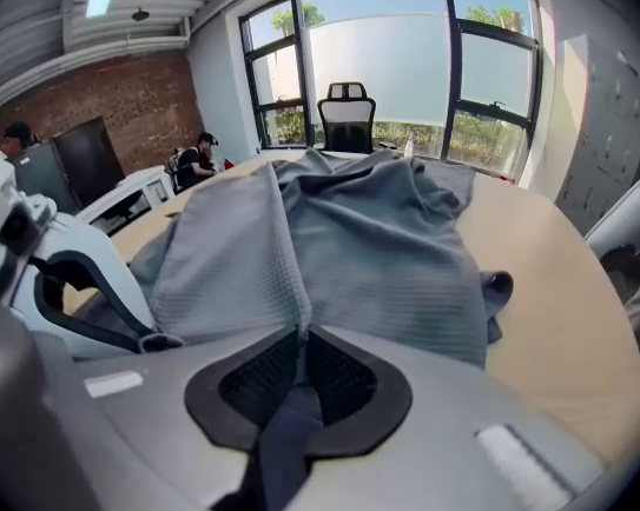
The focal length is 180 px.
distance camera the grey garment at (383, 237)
17 cm

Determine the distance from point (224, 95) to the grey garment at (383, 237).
301 cm

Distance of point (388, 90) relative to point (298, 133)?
125 cm

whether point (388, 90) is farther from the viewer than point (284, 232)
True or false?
true

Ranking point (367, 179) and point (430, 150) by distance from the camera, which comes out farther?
point (430, 150)

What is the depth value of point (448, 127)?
127 cm

